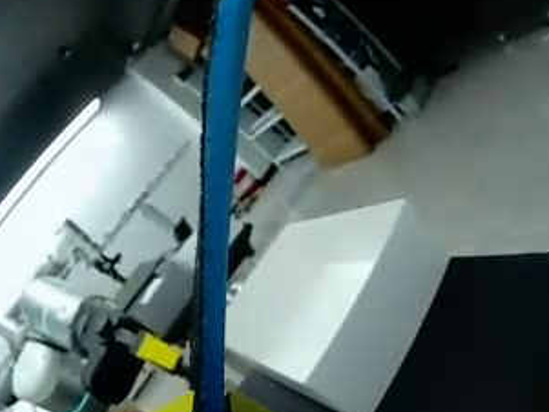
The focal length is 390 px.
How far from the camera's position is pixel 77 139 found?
4483 millimetres

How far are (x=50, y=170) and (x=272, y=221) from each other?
286.2cm

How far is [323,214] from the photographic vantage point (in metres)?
3.263

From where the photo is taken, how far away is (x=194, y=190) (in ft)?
15.780

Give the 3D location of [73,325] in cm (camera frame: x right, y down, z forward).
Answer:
(-26.1, 15.3, 43.9)

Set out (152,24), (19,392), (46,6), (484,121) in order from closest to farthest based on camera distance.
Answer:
(19,392), (484,121), (46,6), (152,24)

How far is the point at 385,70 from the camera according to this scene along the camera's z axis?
3.323m

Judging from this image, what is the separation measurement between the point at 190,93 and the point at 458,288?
5.097 metres

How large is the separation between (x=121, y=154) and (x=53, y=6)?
2112 mm

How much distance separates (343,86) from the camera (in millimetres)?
3331

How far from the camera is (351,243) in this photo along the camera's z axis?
0.643 metres

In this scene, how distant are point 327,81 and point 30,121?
368.9 cm

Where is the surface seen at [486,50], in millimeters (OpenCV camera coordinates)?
(1921, -1429, 2888)

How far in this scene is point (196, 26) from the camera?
4535mm

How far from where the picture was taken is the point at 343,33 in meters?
3.199

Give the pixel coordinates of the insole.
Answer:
[216,192]

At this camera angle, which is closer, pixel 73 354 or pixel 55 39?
pixel 73 354

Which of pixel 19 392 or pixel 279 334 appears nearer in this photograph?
pixel 19 392
